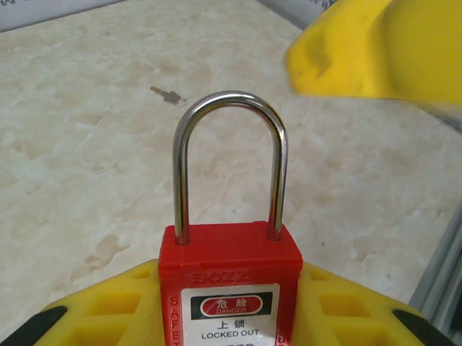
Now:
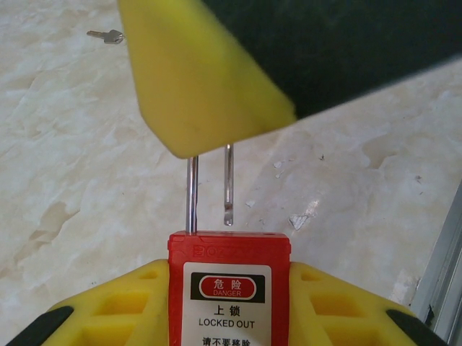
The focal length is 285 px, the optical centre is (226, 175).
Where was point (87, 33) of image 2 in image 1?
[150, 88]
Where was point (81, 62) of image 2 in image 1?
[143, 113]
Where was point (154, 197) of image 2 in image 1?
hidden
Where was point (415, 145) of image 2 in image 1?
[389, 250]
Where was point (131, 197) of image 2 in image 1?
hidden
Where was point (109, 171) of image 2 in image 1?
[157, 217]
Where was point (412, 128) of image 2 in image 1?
[389, 235]
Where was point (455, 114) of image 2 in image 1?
[420, 231]
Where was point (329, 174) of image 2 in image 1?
[325, 259]
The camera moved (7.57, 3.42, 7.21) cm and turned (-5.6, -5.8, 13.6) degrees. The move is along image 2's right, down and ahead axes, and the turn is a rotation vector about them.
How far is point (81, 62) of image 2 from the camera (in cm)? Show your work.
In image 1: (143, 113)
Lens distortion: small
Without the rotation = (143, 113) rotated by (5.6, 5.8, -13.6) degrees = (156, 103)
Disparity in x = 156 − 81 = 75 px
Pixels from centre = 156 − 226 = -70 px
Depth = (focal length × move right − pixels from centre × move ahead) / disparity = (285 × 7.57 − (-70) × 7.21) / 75 = (2157.45 − (-504.7)) / 75 = 2662.15 / 75 = 35.5 cm
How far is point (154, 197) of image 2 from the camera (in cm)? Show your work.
In image 1: hidden, so can't triangulate
Depth by eye ≈ 25.9 cm
